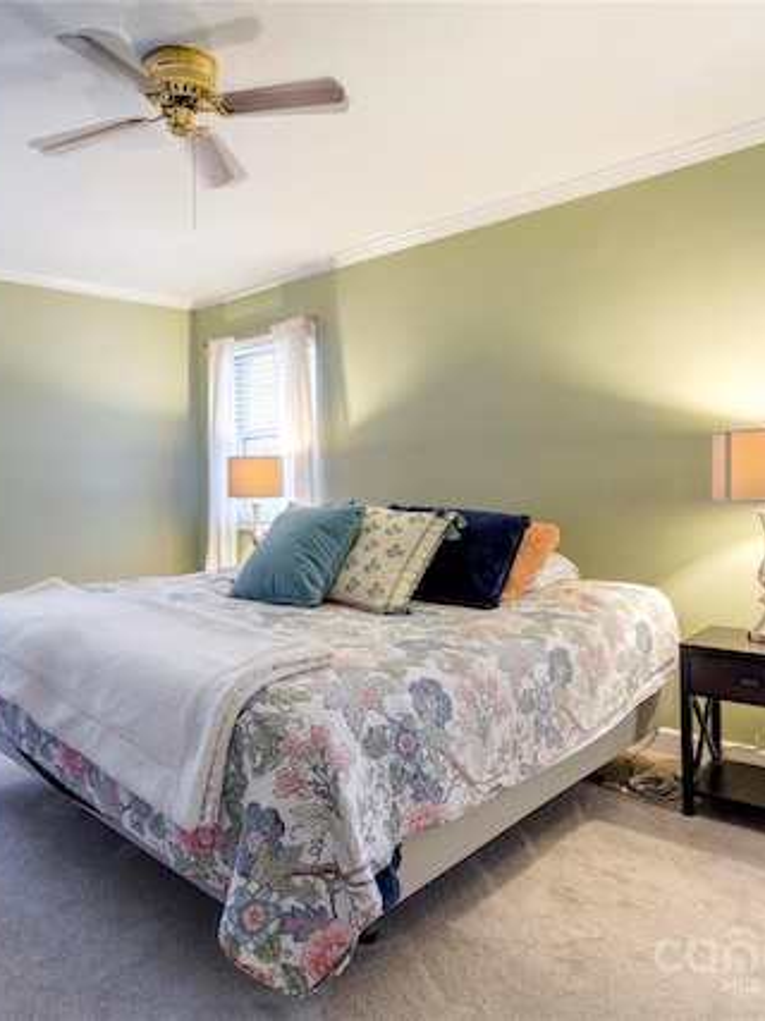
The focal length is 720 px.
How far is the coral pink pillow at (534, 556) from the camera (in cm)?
296.3
